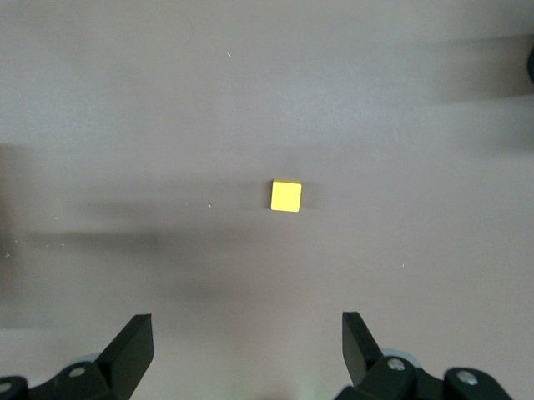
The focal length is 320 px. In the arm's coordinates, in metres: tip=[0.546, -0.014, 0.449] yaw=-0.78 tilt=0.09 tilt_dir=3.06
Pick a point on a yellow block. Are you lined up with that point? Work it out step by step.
Yellow block: pixel (285, 196)
Where the gripper would land: (276, 195)
Error right in the image ~ 0.016 m
Error up in the image ~ -0.001 m
Image right, in the arm's axes = (cos(yaw), sin(yaw)) = (cos(-0.78), sin(-0.78)) = (0.711, -0.703)
Image up, in the arm's axes = (-sin(yaw), cos(yaw)) = (0.703, 0.711)
Move = error right * image right + error up * image up = 0.016 * (0.711, -0.703) + (-0.001) * (0.703, 0.711) = (0.011, -0.012) m
Target = tip + move = (0.546, -0.014) + (0.011, -0.012) = (0.557, -0.026) m
Length of the move = sqrt(0.011**2 + (-0.012)**2) = 0.016 m
Lined up (within 0.02 m)? 0.016 < 0.02, so yes
